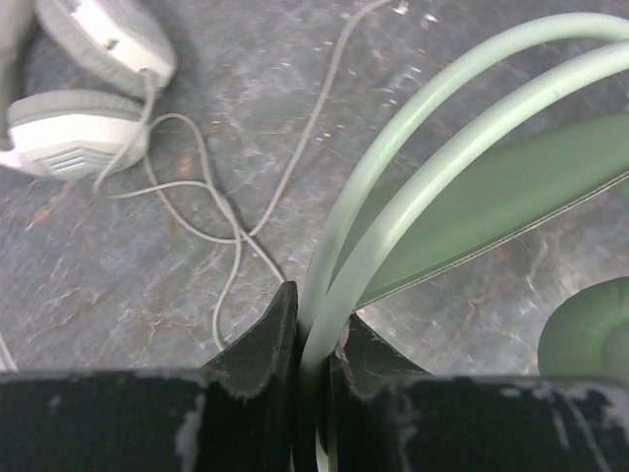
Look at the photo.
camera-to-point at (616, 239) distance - 0.320 metres
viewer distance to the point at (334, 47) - 0.359 metres
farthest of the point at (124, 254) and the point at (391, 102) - the point at (124, 254)
